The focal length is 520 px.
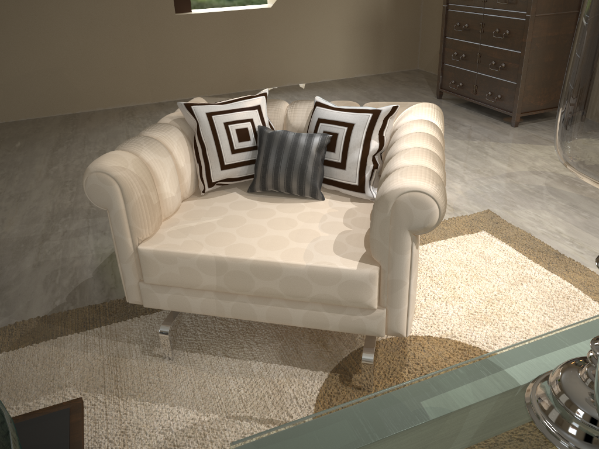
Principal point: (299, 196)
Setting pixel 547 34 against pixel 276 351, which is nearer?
pixel 276 351

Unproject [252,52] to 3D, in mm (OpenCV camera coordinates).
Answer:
(-364, -1112, 4001)

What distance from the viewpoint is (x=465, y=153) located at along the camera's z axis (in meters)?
2.68

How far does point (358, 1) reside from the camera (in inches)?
164

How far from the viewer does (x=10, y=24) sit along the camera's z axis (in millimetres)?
3349

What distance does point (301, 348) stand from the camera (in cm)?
138

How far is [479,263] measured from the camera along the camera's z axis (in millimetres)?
1729

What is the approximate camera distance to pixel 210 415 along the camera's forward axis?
1193 millimetres

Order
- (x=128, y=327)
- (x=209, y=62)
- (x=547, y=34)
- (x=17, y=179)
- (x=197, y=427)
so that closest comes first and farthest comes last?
1. (x=197, y=427)
2. (x=128, y=327)
3. (x=17, y=179)
4. (x=547, y=34)
5. (x=209, y=62)

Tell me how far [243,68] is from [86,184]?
2.96 meters

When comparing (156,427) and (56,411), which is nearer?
(56,411)

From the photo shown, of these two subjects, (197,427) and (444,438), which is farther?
(444,438)

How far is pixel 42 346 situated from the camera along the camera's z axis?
1429 mm

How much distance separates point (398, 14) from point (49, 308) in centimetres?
367

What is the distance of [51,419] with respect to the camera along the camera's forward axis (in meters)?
1.01

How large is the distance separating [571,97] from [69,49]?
3.60 metres

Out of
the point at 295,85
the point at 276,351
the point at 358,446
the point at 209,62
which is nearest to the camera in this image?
the point at 276,351

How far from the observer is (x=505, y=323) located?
144 cm

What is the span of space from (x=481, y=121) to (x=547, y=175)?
0.85m

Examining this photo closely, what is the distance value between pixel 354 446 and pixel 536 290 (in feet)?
20.6

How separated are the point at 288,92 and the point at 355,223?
9.33ft

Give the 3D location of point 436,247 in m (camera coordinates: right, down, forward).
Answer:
(0.48, 0.18, 1.82)

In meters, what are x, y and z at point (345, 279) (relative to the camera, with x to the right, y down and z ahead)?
(0.10, 0.18, 1.15)
